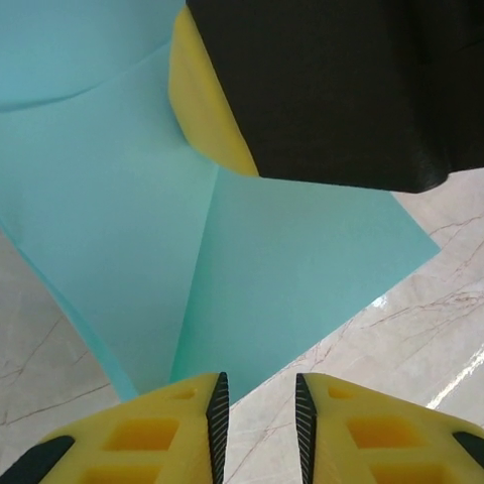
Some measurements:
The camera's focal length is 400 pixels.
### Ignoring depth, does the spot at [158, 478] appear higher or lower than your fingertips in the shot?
The spot at [158, 478] is lower in the shot.

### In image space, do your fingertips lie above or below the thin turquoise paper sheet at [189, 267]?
The fingertips appear below the thin turquoise paper sheet at [189, 267] in the 2D image.

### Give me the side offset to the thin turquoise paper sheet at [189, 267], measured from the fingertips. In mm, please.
21 millimetres left to line up with the thin turquoise paper sheet at [189, 267].

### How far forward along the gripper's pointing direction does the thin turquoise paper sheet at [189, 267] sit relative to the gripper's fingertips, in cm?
About 3.4 centimetres.

